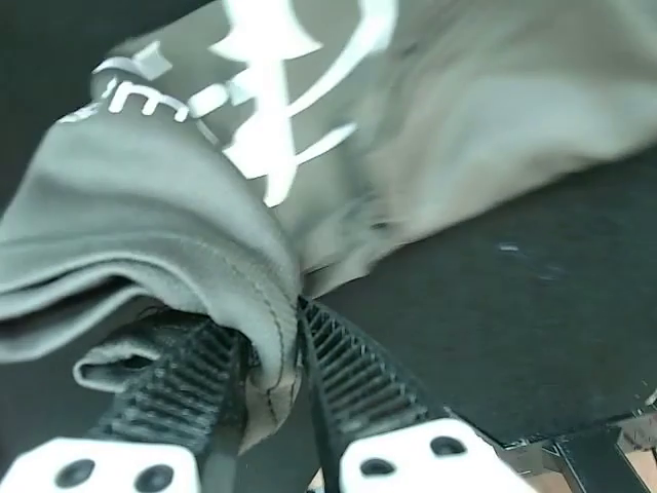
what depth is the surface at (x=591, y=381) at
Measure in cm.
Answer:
It's roughly 25.3 cm from the lens.
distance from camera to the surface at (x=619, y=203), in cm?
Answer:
Its depth is about 21.4 cm.
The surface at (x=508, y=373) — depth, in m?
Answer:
Maybe 0.251 m.
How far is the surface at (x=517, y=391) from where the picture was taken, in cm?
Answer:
Depth: 25.6 cm.
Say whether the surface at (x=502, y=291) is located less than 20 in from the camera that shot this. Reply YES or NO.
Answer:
YES.
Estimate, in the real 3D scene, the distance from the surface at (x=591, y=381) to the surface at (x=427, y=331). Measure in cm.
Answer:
approx 9.7 cm
